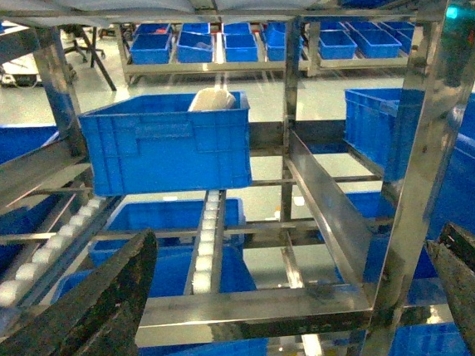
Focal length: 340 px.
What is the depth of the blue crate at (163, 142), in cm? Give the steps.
True size ≈ 30.1 cm
Opposite edges: (88, 147), (248, 138)
Size in the image = √((248 − 88)² + (147 − 138)²) = 160 px
Distance from the camera = focal length × true size / size in the image = 340 × 30.1 / 160 = 64.0 cm
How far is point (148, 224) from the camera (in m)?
1.20
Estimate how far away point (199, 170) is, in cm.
66.2
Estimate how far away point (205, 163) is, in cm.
65.8
